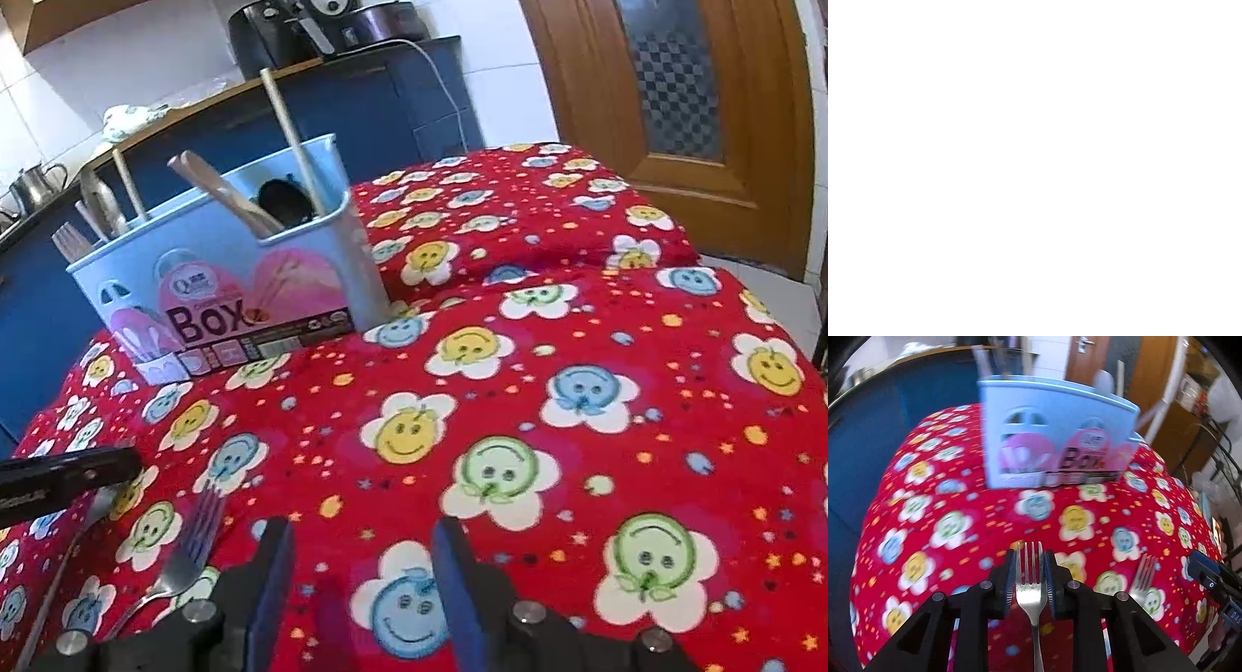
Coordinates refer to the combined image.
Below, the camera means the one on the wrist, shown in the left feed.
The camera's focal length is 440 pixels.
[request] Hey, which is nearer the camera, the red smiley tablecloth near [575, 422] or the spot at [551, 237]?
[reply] The red smiley tablecloth near [575, 422]
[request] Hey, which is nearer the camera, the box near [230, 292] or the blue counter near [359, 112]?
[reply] The box
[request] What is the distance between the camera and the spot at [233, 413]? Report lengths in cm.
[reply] 22.1 centimeters
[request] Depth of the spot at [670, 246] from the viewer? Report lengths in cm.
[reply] 25.7 centimeters
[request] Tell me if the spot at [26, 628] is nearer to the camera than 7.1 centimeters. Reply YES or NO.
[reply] NO
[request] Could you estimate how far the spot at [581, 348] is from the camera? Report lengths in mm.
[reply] 184 millimeters
